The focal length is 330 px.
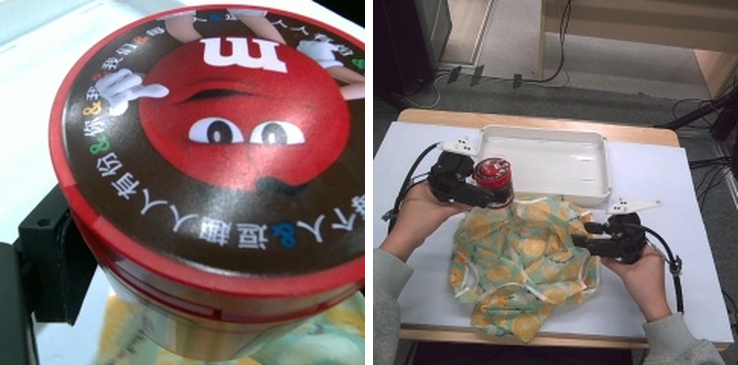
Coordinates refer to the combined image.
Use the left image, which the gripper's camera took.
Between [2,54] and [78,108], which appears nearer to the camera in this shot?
[78,108]

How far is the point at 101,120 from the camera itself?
2.40 inches

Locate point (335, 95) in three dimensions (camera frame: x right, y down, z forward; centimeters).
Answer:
(3.0, -1.7, 6.5)

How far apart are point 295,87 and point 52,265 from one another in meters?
0.064

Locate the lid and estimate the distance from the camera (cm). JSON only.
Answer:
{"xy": [239, 286], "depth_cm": 4.6}

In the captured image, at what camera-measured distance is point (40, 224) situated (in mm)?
73

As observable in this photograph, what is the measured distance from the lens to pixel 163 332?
0.072 m

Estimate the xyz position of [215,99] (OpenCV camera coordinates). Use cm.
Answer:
(0.6, -1.6, 6.3)

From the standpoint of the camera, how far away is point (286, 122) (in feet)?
0.199

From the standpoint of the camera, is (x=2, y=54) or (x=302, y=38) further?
(x=2, y=54)

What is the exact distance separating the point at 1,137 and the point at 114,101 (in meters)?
0.225

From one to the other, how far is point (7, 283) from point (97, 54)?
5.0 cm

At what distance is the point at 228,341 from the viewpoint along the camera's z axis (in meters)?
0.066

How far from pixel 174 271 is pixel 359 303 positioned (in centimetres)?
22.2

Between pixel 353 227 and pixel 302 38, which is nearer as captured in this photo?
pixel 353 227

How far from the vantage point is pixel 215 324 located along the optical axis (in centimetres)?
5.7

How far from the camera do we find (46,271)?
2.88 inches

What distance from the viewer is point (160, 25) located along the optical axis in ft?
0.251
